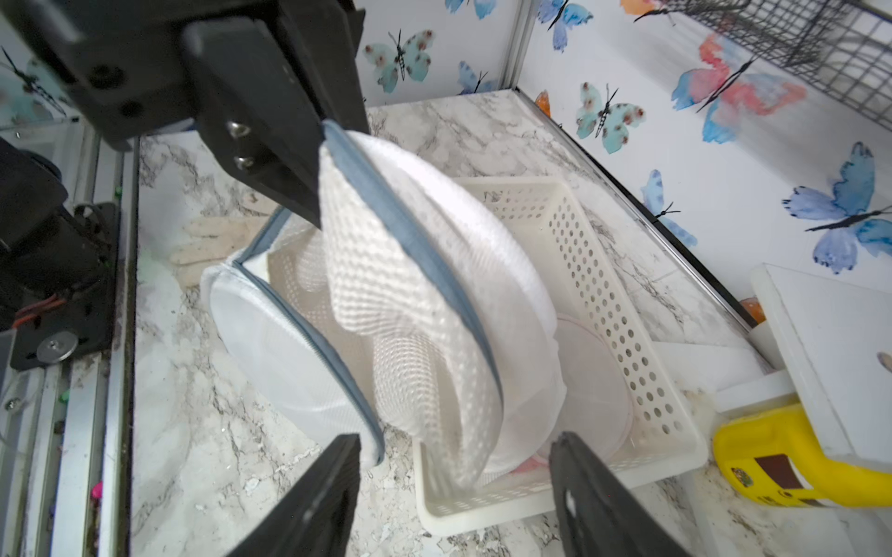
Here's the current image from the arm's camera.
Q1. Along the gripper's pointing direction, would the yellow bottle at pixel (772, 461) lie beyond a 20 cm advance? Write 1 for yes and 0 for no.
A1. 0

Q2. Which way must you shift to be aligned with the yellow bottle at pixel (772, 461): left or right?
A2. For the yellow bottle at pixel (772, 461), it's right.

